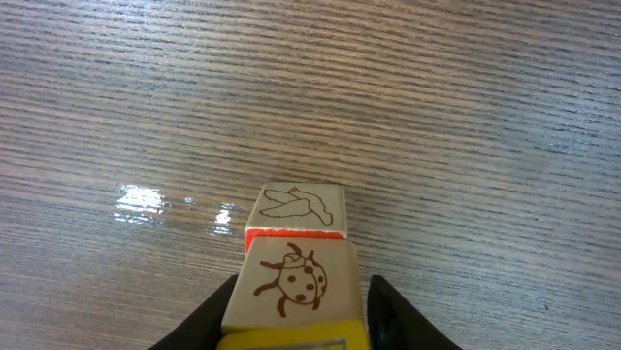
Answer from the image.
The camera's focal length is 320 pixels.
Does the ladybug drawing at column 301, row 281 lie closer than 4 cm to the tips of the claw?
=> yes
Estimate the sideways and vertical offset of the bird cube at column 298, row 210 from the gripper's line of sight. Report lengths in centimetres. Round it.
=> left by 0, then up by 2
